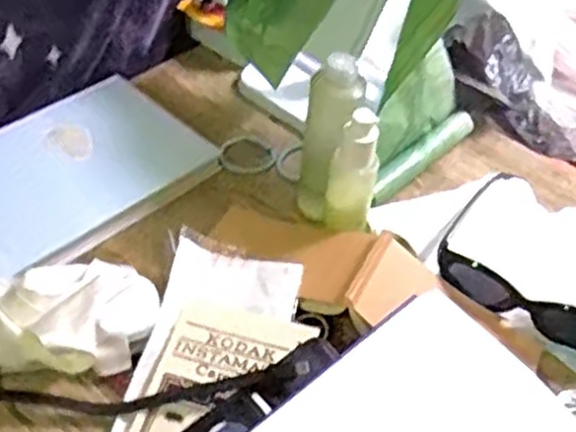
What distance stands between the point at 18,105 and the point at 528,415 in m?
0.46

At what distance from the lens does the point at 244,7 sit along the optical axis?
64.0cm

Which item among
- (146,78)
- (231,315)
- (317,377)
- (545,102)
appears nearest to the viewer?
(317,377)

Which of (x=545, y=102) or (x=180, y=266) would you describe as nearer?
(x=180, y=266)

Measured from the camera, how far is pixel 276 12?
0.61m

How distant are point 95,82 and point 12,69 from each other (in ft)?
0.28

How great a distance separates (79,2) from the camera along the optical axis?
2.064 feet

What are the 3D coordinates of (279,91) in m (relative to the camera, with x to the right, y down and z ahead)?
(-0.008, -0.115, 0.704)

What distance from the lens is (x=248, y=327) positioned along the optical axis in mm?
510

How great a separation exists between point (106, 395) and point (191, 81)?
1.109 ft

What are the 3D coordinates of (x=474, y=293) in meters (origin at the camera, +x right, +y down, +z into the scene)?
(0.135, 0.056, 0.553)

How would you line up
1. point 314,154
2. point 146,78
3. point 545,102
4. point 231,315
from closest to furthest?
point 231,315 → point 314,154 → point 146,78 → point 545,102

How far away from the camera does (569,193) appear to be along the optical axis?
65.3 cm

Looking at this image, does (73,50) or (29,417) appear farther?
(73,50)

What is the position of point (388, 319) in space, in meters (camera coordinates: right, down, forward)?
(0.066, 0.068, 0.508)

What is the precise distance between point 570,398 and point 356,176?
20.8 cm

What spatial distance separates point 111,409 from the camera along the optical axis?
479mm

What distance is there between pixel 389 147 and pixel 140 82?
0.833ft

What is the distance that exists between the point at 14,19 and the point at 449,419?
0.44 m

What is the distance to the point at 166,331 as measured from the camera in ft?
1.66

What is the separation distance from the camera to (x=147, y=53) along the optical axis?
757 millimetres

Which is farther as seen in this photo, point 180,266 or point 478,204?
point 478,204

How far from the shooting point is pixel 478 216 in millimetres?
600
